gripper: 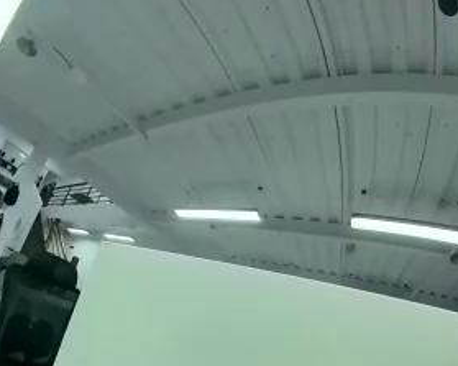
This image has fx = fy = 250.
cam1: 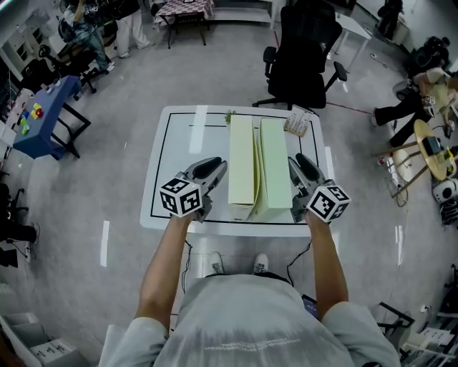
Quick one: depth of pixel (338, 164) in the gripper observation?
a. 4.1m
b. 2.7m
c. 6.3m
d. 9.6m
b. 2.7m
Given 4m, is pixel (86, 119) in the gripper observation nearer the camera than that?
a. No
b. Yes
b. Yes
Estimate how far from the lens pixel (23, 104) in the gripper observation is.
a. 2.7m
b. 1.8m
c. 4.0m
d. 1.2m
a. 2.7m
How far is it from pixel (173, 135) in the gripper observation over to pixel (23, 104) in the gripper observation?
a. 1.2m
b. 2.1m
b. 2.1m
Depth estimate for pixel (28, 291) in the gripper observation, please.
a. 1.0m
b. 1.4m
a. 1.0m
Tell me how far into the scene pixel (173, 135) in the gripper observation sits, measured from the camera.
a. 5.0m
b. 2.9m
b. 2.9m
